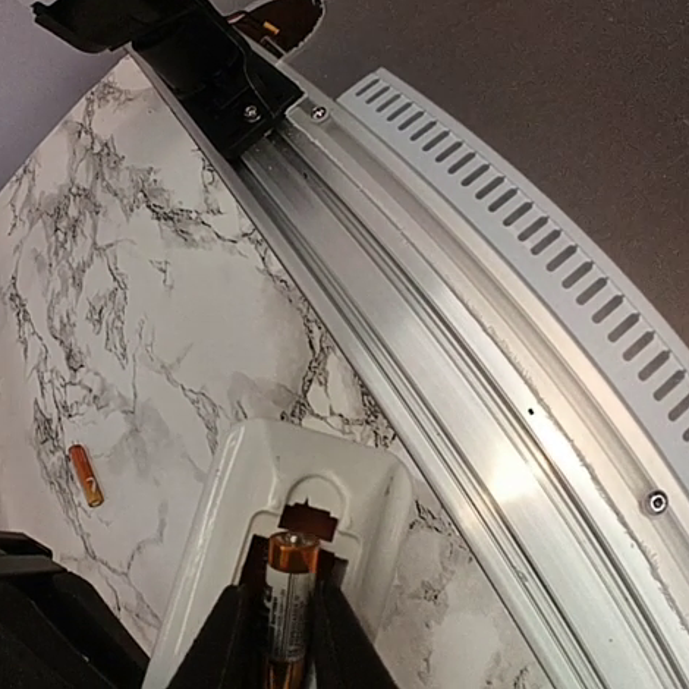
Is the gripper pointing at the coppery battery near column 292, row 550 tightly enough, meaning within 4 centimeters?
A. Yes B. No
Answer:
A.
